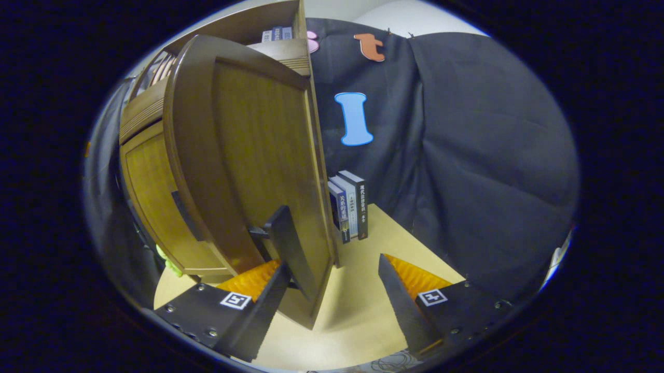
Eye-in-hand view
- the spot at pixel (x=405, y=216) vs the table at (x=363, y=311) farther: The spot at pixel (x=405, y=216).
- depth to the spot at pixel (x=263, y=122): 15.0 centimeters.
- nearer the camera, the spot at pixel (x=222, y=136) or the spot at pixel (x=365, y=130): The spot at pixel (x=222, y=136).
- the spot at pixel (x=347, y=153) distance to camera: 72.7 centimeters.
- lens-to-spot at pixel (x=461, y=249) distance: 63.1 centimeters.
